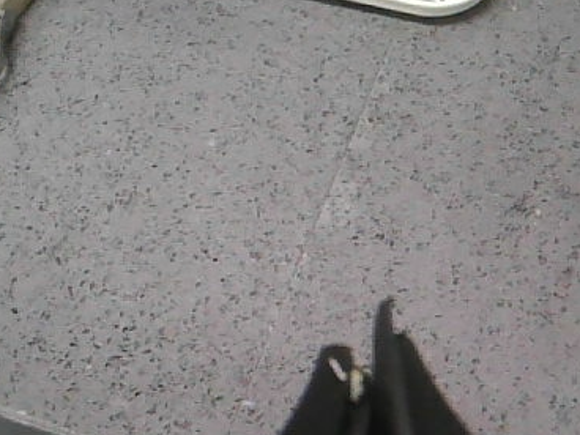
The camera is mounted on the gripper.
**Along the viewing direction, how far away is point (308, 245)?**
33.2 centimeters

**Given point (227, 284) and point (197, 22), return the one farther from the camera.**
point (197, 22)

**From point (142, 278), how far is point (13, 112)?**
11.8 centimeters

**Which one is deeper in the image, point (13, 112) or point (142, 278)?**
point (13, 112)

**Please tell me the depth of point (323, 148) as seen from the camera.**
35.9 centimeters

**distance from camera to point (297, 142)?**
36.3 centimeters

